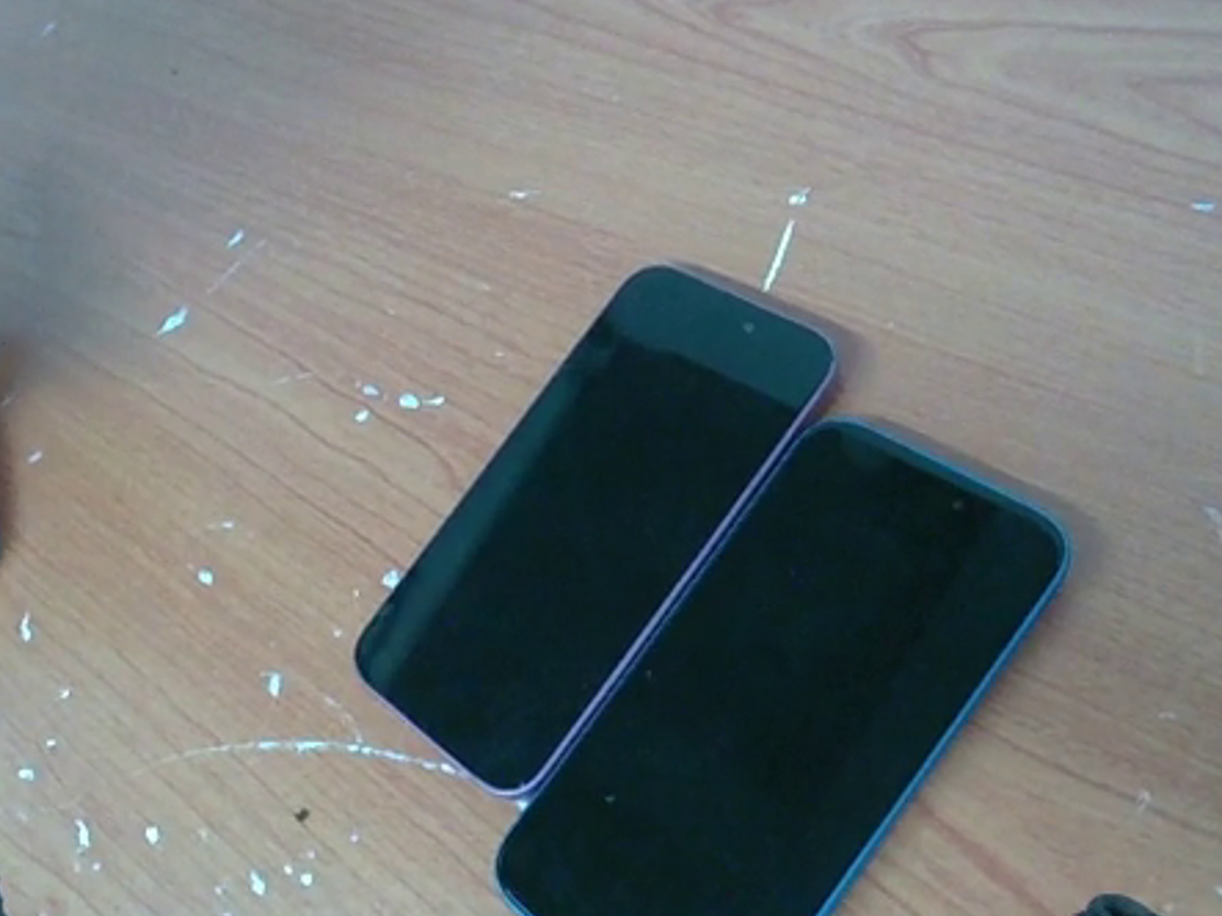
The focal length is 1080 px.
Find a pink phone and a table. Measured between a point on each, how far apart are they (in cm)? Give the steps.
Pink phone: at (597, 528), depth ≈ 28.7 cm
Table: at (1079, 64), depth ≈ 29.5 cm
Gap across the image ≈ 18.6 cm
Depth gap = 29.5 − 28.7 = 0.8 cm
Total distance = √(gap across the image² + depth gap²) = √(18.6² + 0.8²) = 18.6 cm
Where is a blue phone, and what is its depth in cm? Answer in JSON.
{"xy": [782, 727], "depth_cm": 24.9}
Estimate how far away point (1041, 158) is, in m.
0.288
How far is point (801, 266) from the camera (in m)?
0.304
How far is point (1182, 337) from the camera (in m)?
0.257
